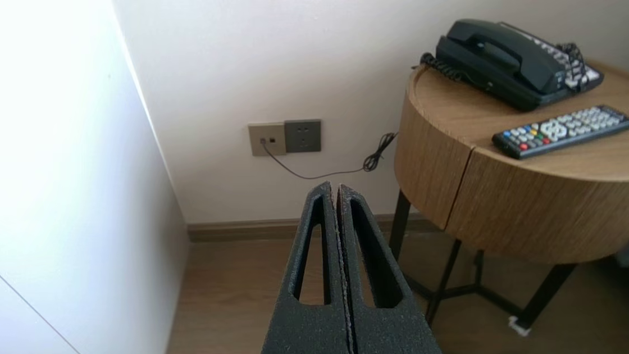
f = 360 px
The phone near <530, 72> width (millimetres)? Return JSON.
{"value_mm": 98}
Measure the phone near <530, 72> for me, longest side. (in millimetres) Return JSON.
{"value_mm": 229}
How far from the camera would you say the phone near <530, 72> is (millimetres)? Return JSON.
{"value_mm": 506}
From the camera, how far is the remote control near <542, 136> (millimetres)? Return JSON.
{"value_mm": 451}
